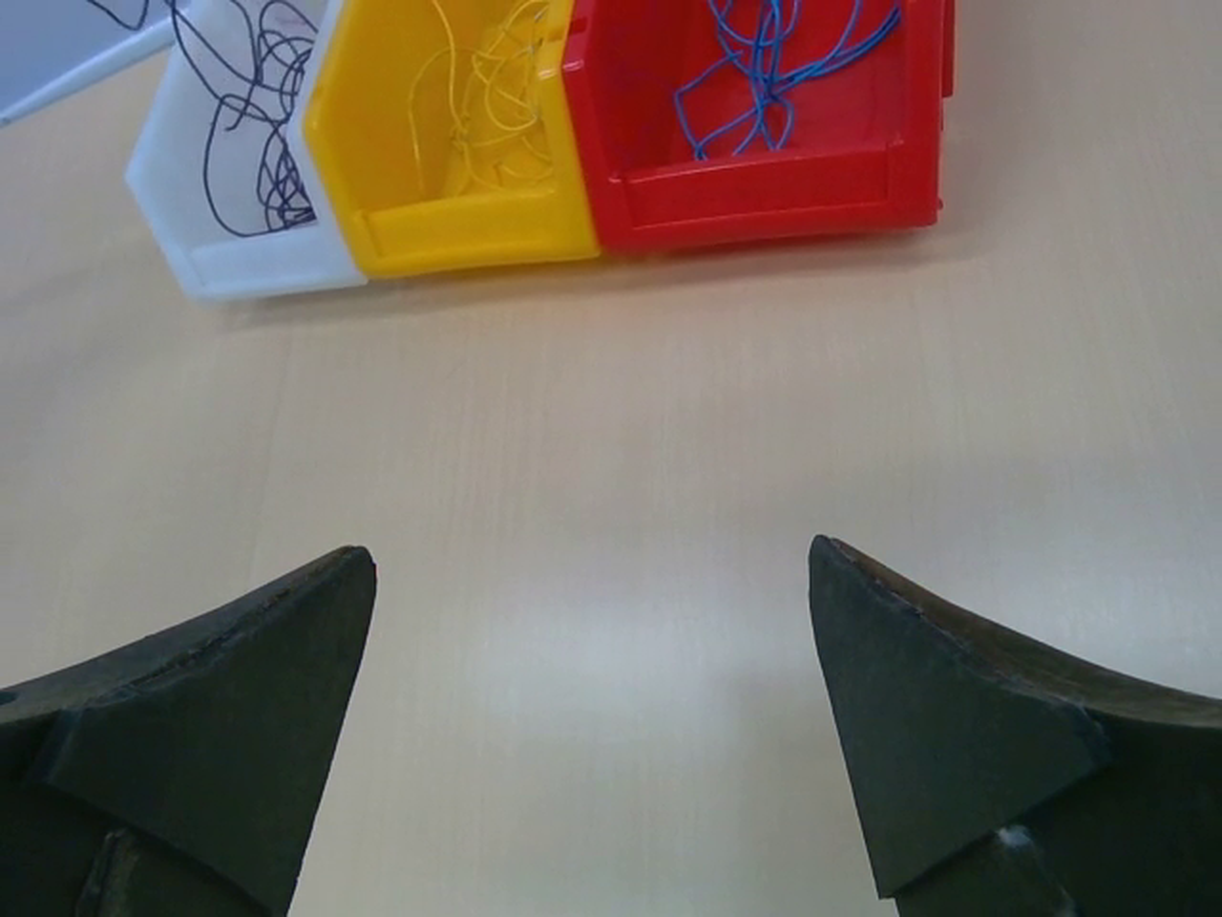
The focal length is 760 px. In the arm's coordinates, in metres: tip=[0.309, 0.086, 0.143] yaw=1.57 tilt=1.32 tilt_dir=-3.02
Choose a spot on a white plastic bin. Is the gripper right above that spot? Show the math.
White plastic bin: pixel (218, 266)
Going straight down, the gripper lands at: (748, 652)
Error right in the image ≈ -0.225 m
Error up in the image ≈ 0.188 m
Image right, in the arm's axes = (cos(yaw), sin(yaw)) = (cos(1.57), sin(1.57)) = (0.001, 1.000)
Image up, in the arm's axes = (-sin(yaw), cos(yaw)) = (-1.000, 0.001)
Move = error right · image right + error up · image up = -0.225 · (0.001, 1.000) + 0.188 · (-1.000, 0.001) = (-0.188, -0.225) m
Target = tip + move = (0.309, 0.086) + (-0.188, -0.225) = (0.121, -0.139) m
Length of the move = √((-0.188)² + (-0.225)²) = 0.293 m
Lined up (within 0.02 m)? 0.293 ≥ 0.02, so no
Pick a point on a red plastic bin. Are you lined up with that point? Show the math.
Red plastic bin: pixel (854, 170)
Going straight down, the gripper lands at: (748, 652)
Error right in the image ≈ 0.060 m
Error up in the image ≈ 0.140 m
Image right, in the arm's axes = (cos(yaw), sin(yaw)) = (cos(1.57), sin(1.57)) = (0.001, 1.000)
Image up, in the arm's axes = (-sin(yaw), cos(yaw)) = (-1.000, 0.001)
Move = error right · image right + error up · image up = 0.060 · (0.001, 1.000) + 0.140 · (-1.000, 0.001) = (-0.140, 0.060) m
Target = tip + move = (0.309, 0.086) + (-0.140, 0.060) = (0.169, 0.146) m
Length of the move = √((-0.140)² + 0.060²) = 0.152 m
Lined up (within 0.02 m)? 0.152 ≥ 0.02, so no
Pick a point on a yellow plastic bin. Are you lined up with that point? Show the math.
Yellow plastic bin: pixel (440, 128)
Going straight down, the gripper lands at: (748, 652)
Error right in the image ≈ -0.115 m
Error up in the image ≈ 0.243 m
Image right, in the arm's axes = (cos(yaw), sin(yaw)) = (cos(1.57), sin(1.57)) = (0.001, 1.000)
Image up, in the arm's axes = (-sin(yaw), cos(yaw)) = (-1.000, 0.001)
Move = error right · image right + error up · image up = -0.115 · (0.001, 1.000) + 0.243 · (-1.000, 0.001) = (-0.243, -0.115) m
Target = tip + move = (0.309, 0.086) + (-0.243, -0.115) = (0.066, -0.029) m
Length of the move = √((-0.243)² + (-0.115)²) = 0.269 m
Lined up (within 0.02 m)? 0.269 ≥ 0.02, so no
